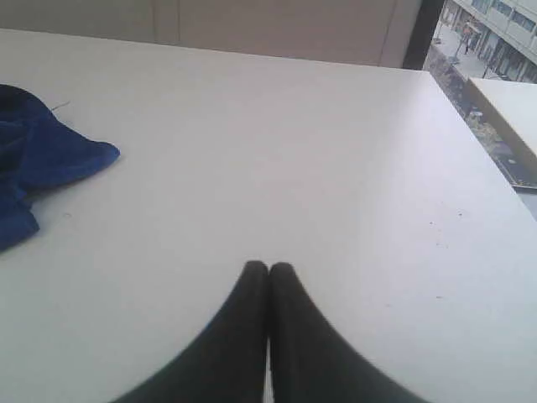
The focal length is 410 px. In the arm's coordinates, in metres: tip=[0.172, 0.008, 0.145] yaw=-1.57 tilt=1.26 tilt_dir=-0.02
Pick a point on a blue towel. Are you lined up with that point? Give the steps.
Blue towel: at (44, 154)
Where the gripper would land if lowered vertically: below the image
Gap right in the image: about -0.201 m
Gap up in the image: about 0.255 m
Image right, in the arm's axes = (cos(yaw), sin(yaw)) = (cos(-1.57), sin(-1.57)) = (0.001, -1.000)
Image up, in the arm's axes = (-sin(yaw), cos(yaw)) = (1.000, 0.001)
Move = gap right * image right + gap up * image up = -0.201 * (0.001, -1.000) + 0.255 * (1.000, 0.001) = (0.255, 0.201) m
Goal = tip + move = (0.172, 0.008) + (0.255, 0.201) = (0.427, 0.209) m
Distance to move = sqrt(0.255^2 + 0.201^2) = 0.325 m
Lined up (within 0.02 m)? 0.325 >= 0.02, so no
